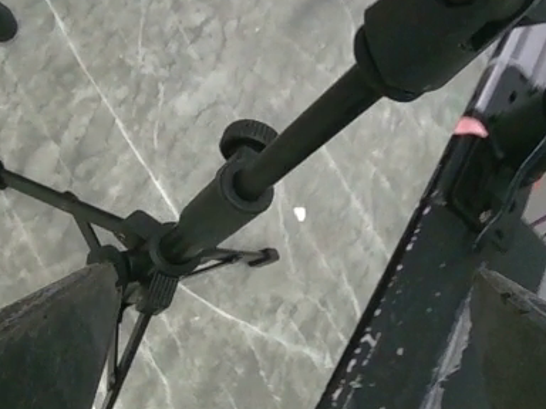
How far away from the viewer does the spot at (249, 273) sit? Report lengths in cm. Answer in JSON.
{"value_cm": 37.1}
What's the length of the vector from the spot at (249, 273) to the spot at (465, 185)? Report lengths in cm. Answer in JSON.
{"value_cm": 20.8}
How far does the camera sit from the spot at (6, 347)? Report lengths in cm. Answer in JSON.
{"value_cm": 10.0}
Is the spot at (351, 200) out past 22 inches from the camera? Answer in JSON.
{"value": false}
